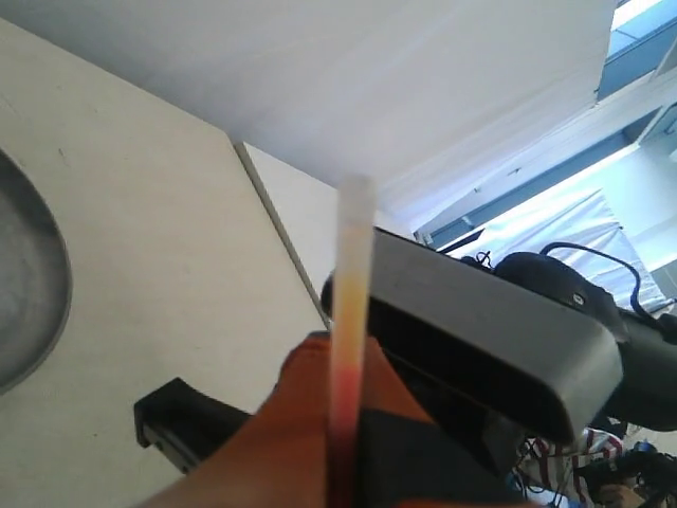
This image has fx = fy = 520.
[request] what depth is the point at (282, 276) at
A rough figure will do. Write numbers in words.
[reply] eighty-eight centimetres
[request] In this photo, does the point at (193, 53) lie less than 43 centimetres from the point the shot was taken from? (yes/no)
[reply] no
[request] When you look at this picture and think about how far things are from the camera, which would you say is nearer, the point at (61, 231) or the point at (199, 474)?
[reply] the point at (199, 474)
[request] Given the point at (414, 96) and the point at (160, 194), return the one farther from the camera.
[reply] the point at (414, 96)
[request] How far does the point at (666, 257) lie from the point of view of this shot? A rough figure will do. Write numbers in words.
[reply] four hundred twenty-one centimetres
